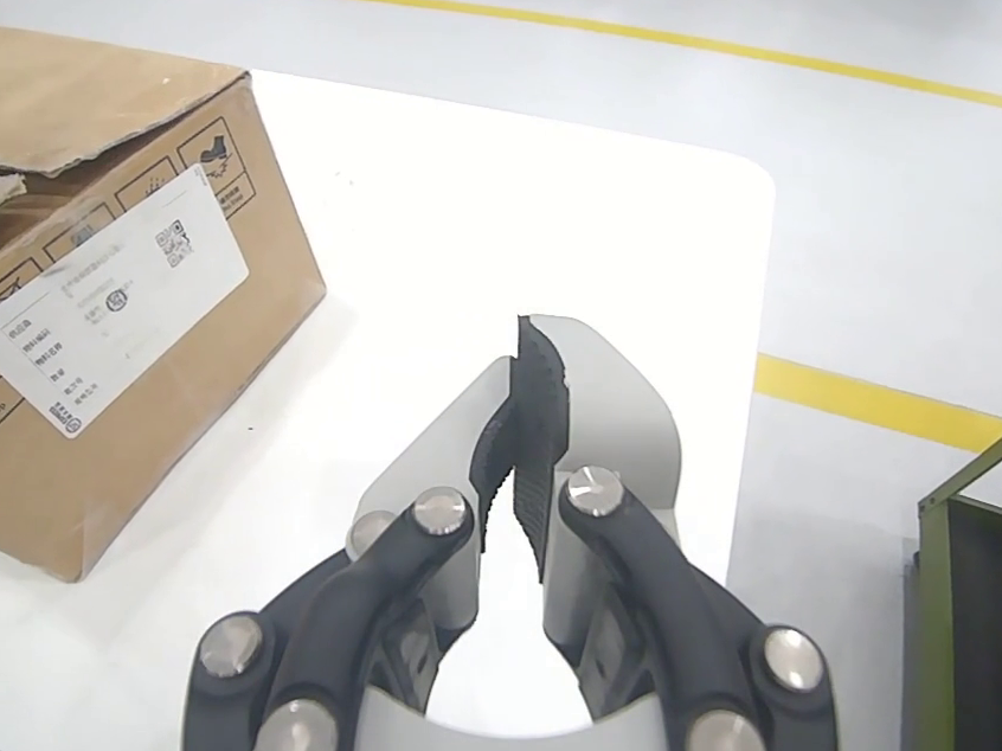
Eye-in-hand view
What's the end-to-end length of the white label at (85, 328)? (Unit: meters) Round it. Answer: 0.13 metres
